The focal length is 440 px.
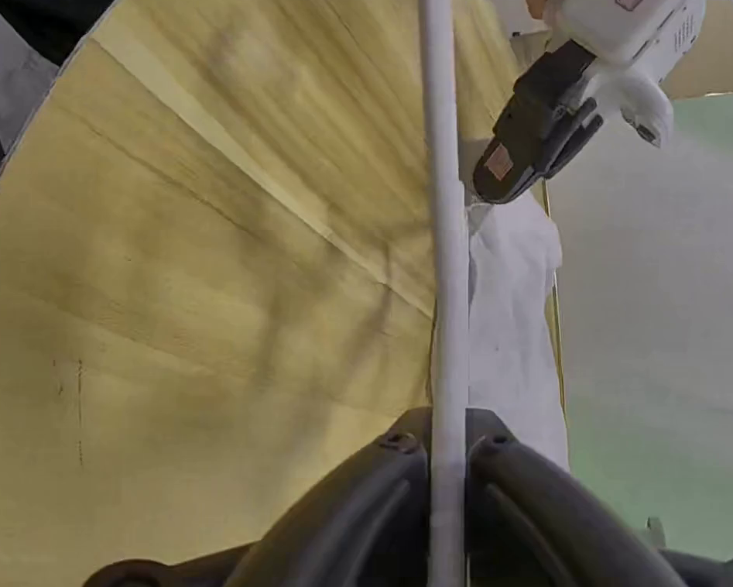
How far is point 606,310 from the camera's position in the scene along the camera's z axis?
0.72 m

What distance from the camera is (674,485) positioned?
57.6cm

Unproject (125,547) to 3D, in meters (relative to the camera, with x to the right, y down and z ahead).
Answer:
(-0.061, 0.063, 0.089)

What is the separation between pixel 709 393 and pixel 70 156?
846 millimetres

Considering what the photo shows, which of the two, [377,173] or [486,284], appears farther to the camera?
[486,284]

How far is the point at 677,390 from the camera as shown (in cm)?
62.0

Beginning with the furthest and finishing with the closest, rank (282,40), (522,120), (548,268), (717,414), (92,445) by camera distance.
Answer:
1. (717,414)
2. (548,268)
3. (522,120)
4. (282,40)
5. (92,445)

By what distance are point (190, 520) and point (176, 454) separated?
0.02 m

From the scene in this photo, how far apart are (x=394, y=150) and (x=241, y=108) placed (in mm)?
119

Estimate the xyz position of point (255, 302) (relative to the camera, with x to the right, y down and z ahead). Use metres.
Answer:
(-0.036, 0.003, 0.142)

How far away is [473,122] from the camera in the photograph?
0.41 metres

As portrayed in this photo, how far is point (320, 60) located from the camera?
0.18 meters

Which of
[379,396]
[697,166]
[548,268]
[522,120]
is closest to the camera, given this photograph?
[379,396]

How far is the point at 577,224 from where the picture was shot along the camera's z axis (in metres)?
0.80

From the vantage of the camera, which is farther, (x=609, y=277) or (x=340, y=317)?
(x=609, y=277)

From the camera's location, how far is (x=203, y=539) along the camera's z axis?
0.11m

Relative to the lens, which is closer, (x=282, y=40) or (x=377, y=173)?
(x=282, y=40)

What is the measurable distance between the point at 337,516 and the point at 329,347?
0.10 m

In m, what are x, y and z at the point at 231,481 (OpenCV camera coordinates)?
(-0.041, 0.056, 0.123)

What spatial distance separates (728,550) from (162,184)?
88.0 cm

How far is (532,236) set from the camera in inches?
17.43

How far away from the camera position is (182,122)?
11.8 cm

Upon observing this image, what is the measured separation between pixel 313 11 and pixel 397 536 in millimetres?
204
